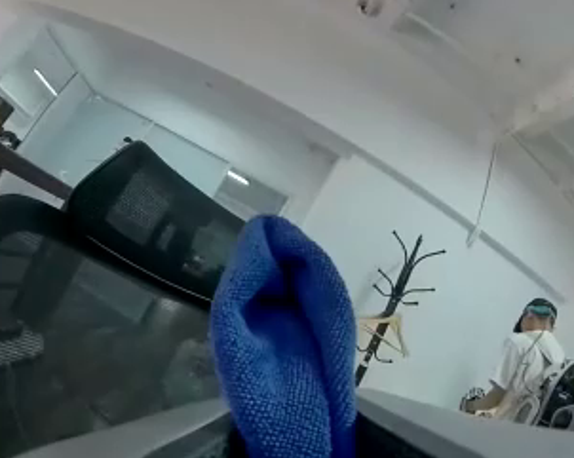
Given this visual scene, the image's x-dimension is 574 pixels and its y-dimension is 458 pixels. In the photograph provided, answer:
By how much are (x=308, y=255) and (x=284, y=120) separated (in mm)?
2023

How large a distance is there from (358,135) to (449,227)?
2.901 feet

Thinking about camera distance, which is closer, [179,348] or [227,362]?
[227,362]

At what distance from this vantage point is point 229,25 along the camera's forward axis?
1877mm

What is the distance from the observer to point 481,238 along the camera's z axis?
6.001ft

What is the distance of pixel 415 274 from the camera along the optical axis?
1.707 m

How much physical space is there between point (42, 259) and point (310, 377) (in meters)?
0.363

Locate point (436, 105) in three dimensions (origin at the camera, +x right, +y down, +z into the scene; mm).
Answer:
(1126, -965, 1963)

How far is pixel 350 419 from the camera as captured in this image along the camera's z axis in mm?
74

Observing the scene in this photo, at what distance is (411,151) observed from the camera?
6.039ft

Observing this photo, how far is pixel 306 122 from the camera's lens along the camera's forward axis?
1.838 metres

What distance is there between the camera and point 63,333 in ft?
0.971

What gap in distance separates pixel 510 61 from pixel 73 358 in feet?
9.438

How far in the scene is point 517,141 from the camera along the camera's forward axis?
6.568 ft

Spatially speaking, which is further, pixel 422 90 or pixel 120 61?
pixel 120 61

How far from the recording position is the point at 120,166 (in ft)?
1.068

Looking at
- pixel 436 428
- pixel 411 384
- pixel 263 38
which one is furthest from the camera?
pixel 263 38

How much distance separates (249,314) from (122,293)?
35.8 centimetres

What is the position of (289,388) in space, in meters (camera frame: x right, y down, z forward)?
(0.000, 0.045, 0.074)

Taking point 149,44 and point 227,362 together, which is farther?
point 149,44

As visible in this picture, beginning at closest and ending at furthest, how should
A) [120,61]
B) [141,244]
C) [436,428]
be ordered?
[436,428] → [141,244] → [120,61]

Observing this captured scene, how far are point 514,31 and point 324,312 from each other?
269.3cm

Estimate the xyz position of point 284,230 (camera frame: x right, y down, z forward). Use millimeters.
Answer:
(-1, 1, 96)
